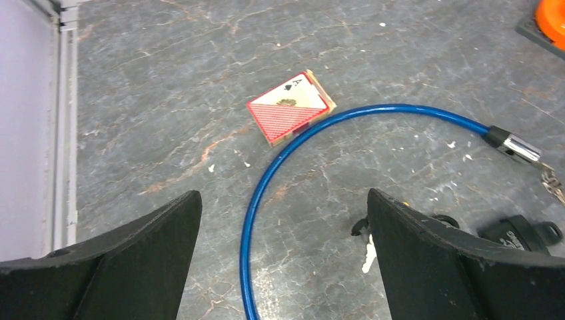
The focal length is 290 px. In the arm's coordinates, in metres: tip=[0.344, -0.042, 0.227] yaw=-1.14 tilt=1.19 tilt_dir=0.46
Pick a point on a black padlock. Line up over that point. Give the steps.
Black padlock: at (522, 236)
Where the gripper would land: (297, 229)
Offset right in the image: about 0.249 m
Offset up in the image: about -0.013 m
Image right, in the arm's axes = (cos(yaw), sin(yaw)) = (cos(-1.14), sin(-1.14)) = (0.418, -0.909)
Image up, in the arm's axes = (-sin(yaw), cos(yaw)) = (0.909, 0.418)
Move = offset right * image right + offset up * image up = 0.249 * (0.418, -0.909) + (-0.013) * (0.909, 0.418) = (0.092, -0.232) m
Goal = tip + move = (0.344, -0.042) + (0.092, -0.232) = (0.436, -0.274) m
Length of the move = sqrt(0.092^2 + (-0.232)^2) = 0.250 m
Already lined up (within 0.02 m)? 0.250 >= 0.02, so no
